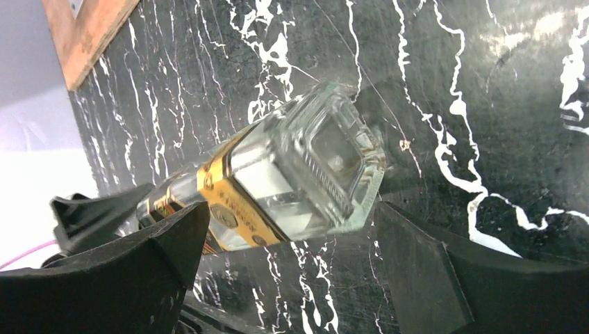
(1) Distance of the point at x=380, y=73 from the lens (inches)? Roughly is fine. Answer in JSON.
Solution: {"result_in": 6}
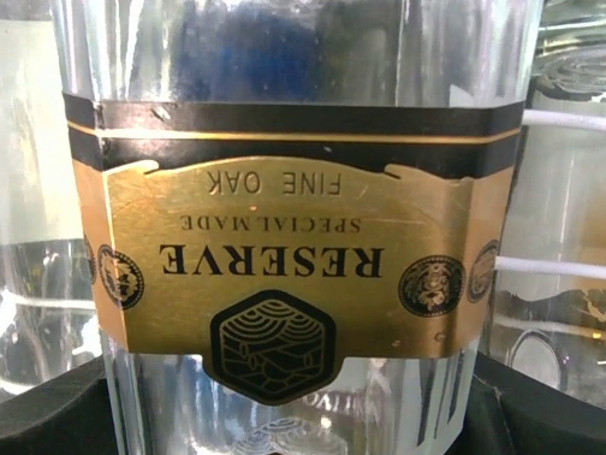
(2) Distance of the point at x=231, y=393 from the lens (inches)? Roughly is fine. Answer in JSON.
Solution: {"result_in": 3}
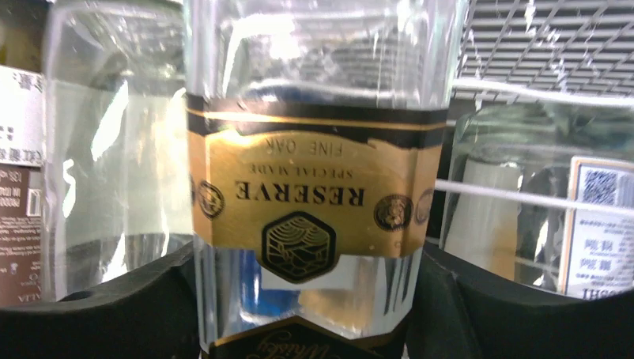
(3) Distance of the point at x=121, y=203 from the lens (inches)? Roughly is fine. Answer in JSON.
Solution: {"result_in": 7}
